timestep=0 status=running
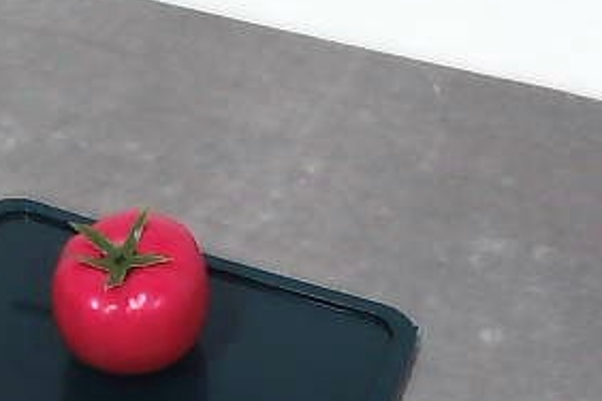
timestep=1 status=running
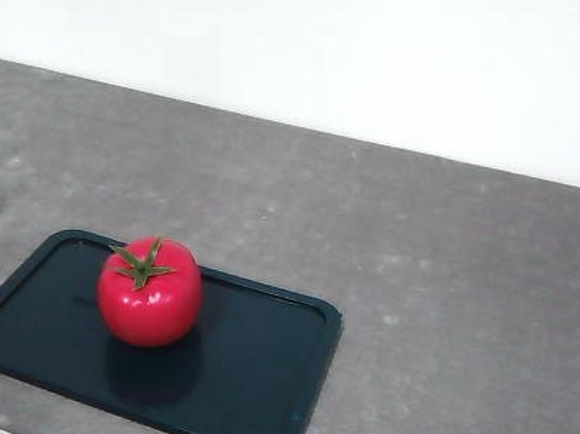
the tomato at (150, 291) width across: 3 inches.
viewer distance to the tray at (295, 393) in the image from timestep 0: 19 inches.
